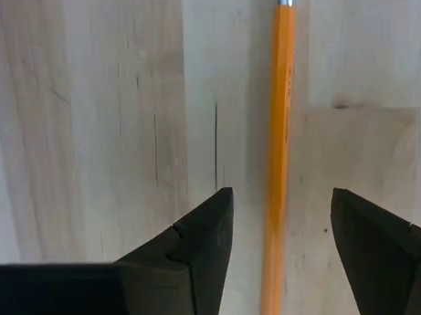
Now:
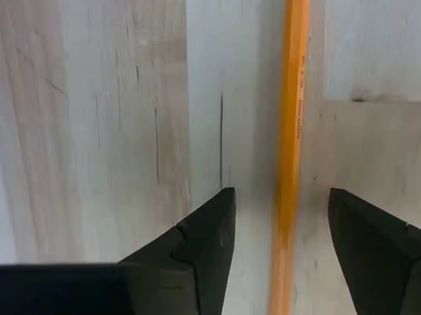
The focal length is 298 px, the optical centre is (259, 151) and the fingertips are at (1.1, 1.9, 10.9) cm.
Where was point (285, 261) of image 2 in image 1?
[275, 256]
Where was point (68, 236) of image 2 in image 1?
[70, 235]
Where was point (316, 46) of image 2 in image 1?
[301, 58]
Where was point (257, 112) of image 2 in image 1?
[248, 118]
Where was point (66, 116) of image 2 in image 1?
[69, 123]
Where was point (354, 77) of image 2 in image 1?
[335, 86]
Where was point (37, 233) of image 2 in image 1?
[40, 231]
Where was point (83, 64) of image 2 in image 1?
[86, 74]
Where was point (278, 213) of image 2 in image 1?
[269, 211]
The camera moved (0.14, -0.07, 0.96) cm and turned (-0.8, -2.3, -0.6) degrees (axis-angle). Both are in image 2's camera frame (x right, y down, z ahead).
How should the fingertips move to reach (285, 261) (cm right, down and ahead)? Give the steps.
In image 1: (275, 256)
Lens distortion: small
Corrected for the turn = (275, 256) rotated by (0.8, 2.3, 0.6) degrees = (286, 252)
Parallax in y = 252 - 261 = -9 px, too small to triangulate
Estimated depth ≈ 10.9 cm
Right of the camera = (x - centre x) × depth / focal length = (285 - 259) × 10.9 / 298 = 1.0 cm
Down from the camera = (y - centre y) × depth / focal length = (261 - 151) × 10.9 / 298 = 4.0 cm
From the fingertips = (right, down, depth) - fingertips = (1.0, 4.0, 10.9) - (1.1, 1.9, 10.9) = (-0.1, 2.1, 0.0) cm
Between the fingers? no
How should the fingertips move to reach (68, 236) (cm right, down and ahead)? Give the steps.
In image 1: (70, 235)
Lens distortion: small
Corrected for the turn = (70, 235) rotated by (0.8, 2.3, 0.6) degrees = (86, 227)
Parallax in x = 86 - 68 = 18 px
Pixels from centre = 86 - 259 = -173 px
Depth = (focal length × move right - pixels from centre × move ahead) / parallax = (298 × 0.14 - (-173) × 0.96) / 18 = (41.72 - (-166.08)) / 18 = 207.8 / 18 = 11.5 cm
Right of the camera = (x - centre x) × depth / focal length = (68 - 259) × 11.5 / 298 = -7.4 cm
Down from the camera = (y - centre y) × depth / focal length = (236 - 151) × 11.5 / 298 = 3.3 cm
From the fingertips = (right, down, depth) - fingertips = (-7.4, 3.3, 11.5) - (1.1, 1.9, 10.9) = (-8.5, 1.4, 0.6) cm
Between the fingers? no
